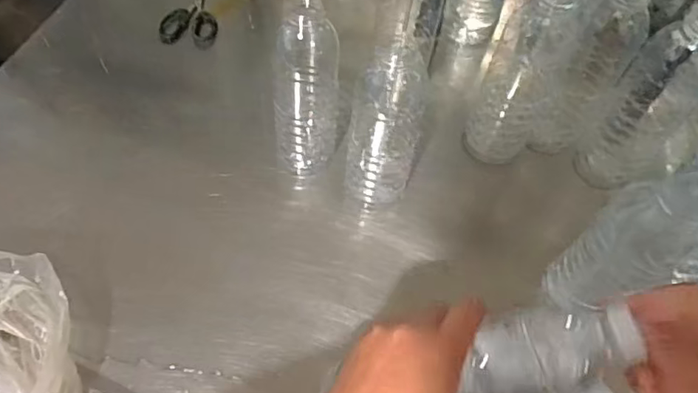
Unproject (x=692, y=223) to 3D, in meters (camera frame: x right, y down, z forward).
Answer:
(0.214, 0.016, 0.374)

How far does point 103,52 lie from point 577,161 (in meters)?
0.571

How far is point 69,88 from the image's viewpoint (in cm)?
66.6

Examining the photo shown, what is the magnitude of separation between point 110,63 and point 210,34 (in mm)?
130

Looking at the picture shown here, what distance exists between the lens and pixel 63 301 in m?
0.456

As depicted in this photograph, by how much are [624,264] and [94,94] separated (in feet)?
1.956

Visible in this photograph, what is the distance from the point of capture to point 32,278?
47.5 cm

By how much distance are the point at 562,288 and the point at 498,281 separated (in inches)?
8.47

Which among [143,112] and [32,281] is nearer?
[32,281]

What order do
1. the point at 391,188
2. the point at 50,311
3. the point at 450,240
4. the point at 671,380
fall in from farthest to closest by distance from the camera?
the point at 450,240 → the point at 391,188 → the point at 50,311 → the point at 671,380

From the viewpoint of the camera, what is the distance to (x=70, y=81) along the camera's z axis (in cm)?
66.4

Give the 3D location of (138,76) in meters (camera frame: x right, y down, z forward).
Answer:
(-0.267, -0.152, 0.690)

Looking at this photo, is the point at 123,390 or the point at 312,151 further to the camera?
the point at 312,151

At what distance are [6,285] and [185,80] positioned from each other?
0.335m

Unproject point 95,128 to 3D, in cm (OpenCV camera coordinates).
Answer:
(-32.0, -8.6, 68.7)

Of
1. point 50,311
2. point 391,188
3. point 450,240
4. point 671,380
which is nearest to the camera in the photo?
point 671,380

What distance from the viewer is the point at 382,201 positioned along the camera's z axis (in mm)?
580

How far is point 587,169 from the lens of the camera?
61.9 cm

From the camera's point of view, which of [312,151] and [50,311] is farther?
[312,151]

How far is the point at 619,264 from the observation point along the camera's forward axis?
16.69 inches

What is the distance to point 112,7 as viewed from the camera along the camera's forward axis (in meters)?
0.716

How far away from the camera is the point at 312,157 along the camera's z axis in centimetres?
60.6

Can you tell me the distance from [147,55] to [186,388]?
1.372ft
